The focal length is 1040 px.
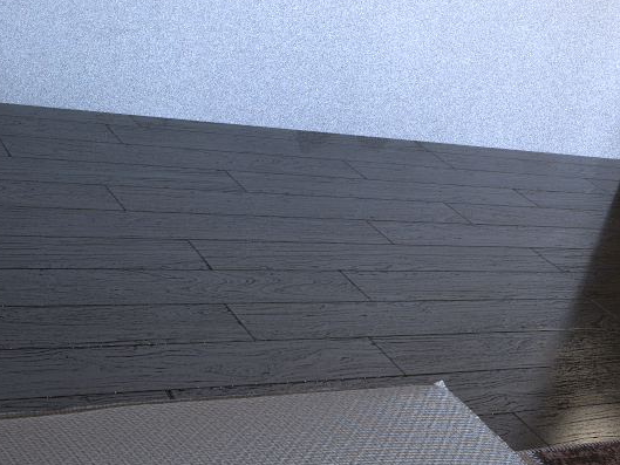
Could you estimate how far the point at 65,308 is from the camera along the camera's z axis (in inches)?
76.5

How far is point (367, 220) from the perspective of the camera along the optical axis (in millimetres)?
2793

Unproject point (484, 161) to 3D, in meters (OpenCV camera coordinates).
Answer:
(0.61, -0.25, 3.66)

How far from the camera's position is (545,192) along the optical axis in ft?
11.4

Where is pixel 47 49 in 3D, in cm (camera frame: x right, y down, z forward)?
(-72, -50, 293)

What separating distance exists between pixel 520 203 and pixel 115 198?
139 cm

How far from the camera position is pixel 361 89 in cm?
348

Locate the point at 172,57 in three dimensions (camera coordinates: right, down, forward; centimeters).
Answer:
(-40, -51, 311)

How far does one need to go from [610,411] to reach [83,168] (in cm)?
140

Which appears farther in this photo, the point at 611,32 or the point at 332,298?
the point at 611,32

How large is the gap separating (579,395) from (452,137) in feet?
5.76

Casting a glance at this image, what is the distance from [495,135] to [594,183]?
15.8 inches

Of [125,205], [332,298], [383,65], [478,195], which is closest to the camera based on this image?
[332,298]

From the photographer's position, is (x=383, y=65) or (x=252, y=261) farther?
(x=383, y=65)

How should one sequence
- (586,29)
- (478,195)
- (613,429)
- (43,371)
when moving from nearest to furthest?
(43,371) → (613,429) → (478,195) → (586,29)

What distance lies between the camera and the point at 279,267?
2.36 metres

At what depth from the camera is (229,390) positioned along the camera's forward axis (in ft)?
5.95

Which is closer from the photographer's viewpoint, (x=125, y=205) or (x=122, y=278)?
(x=122, y=278)

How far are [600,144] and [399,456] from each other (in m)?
3.31

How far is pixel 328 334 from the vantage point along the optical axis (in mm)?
2110

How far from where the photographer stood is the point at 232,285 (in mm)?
2214

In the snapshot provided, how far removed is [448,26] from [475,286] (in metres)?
1.28

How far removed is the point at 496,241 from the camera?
2896 mm
